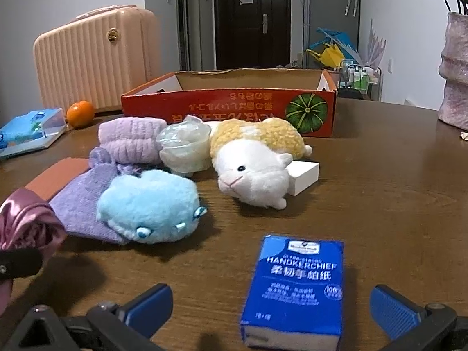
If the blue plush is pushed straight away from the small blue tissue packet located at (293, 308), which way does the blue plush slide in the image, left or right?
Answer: Left.
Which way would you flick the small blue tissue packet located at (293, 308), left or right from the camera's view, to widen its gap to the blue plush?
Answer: Right.
